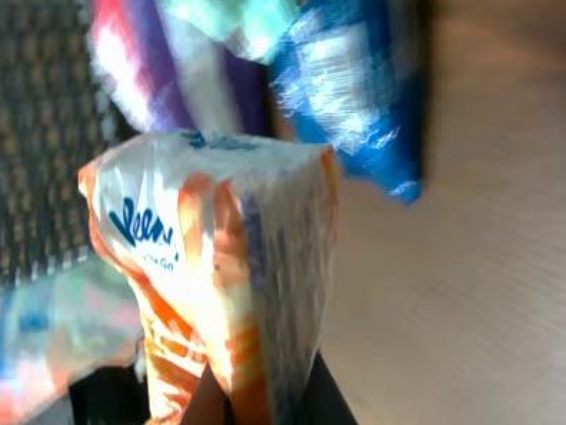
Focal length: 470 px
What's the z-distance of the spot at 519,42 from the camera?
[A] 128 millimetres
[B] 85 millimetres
A
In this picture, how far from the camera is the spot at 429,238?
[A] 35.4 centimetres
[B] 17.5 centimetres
B
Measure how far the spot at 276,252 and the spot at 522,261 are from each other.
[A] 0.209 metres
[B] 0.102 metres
B
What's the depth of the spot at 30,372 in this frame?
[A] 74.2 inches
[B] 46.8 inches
B
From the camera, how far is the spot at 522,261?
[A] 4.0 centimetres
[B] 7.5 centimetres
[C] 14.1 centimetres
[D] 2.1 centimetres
C
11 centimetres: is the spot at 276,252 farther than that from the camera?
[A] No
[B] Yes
A
